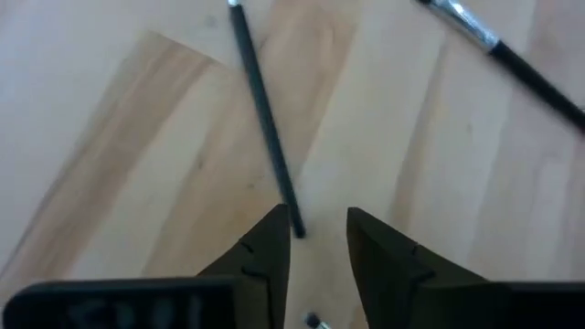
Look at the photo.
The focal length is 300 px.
Q: whats the distance gripper tips -> the brush @ (266, 129)
A: 43 mm
